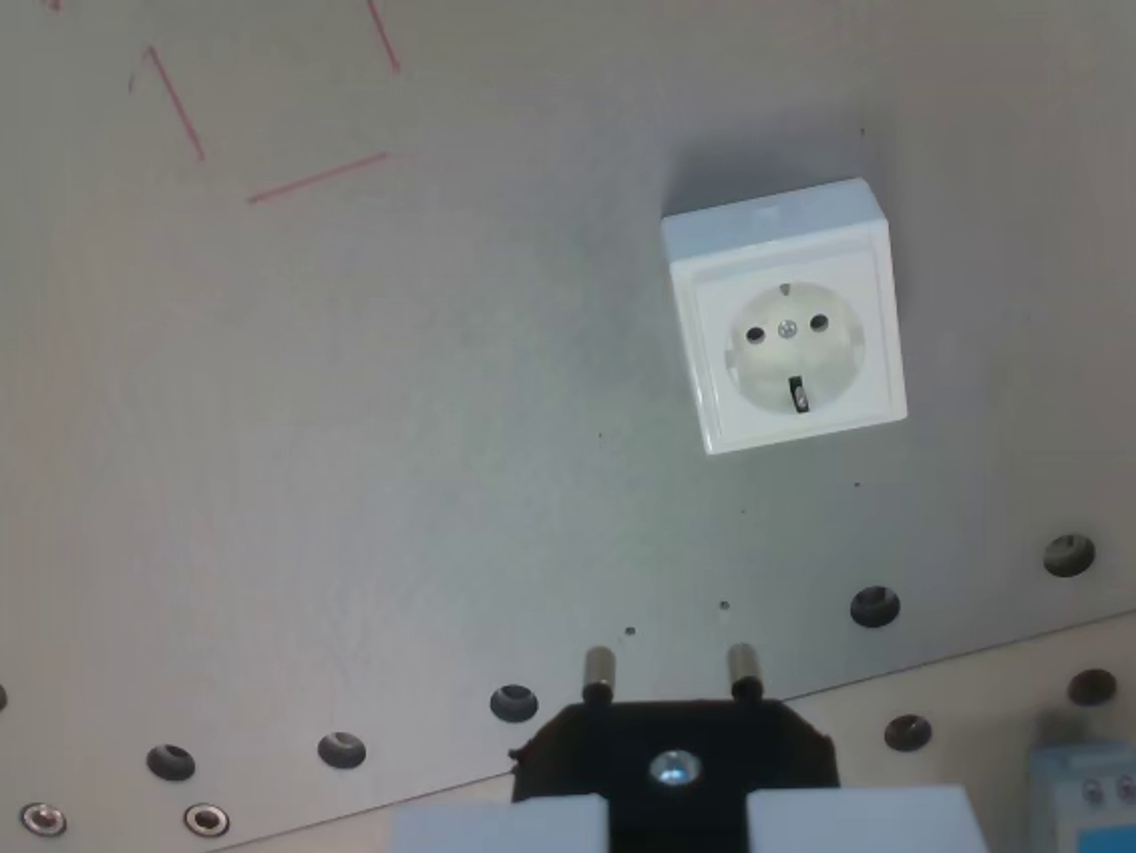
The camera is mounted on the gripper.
Could you check if the grey metal plate at (350, 447) is to the left or right of the white socket in this image?

left

Is the white socket too wide for the jaws at an opening of 10 cm? Reply YES or NO.

NO

To get to the white socket, what vertical direction in the photo does the grey metal plate at (350, 447) need to move in?

up

